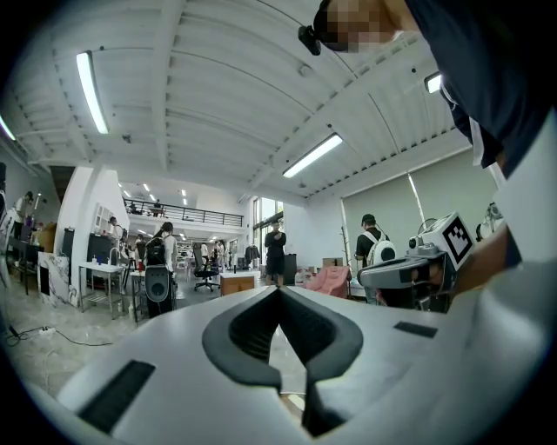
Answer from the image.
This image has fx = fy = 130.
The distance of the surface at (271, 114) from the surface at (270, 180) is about 180 cm.
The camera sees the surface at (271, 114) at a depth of 152 cm.
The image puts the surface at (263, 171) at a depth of 267 cm.
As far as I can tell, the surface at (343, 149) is 221 cm from the camera.
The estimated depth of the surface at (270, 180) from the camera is 327 cm.
